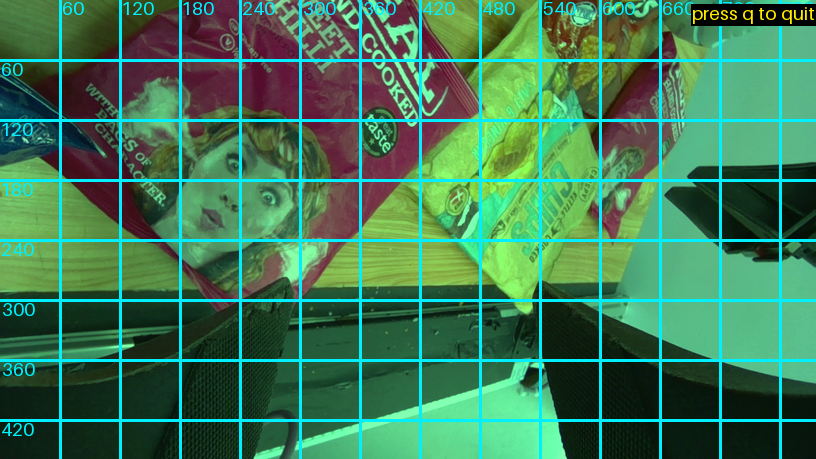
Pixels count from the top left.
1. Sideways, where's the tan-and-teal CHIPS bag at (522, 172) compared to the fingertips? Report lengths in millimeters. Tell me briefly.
Should be 113 millimeters right.
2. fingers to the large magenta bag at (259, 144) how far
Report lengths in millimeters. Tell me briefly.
145 millimeters.
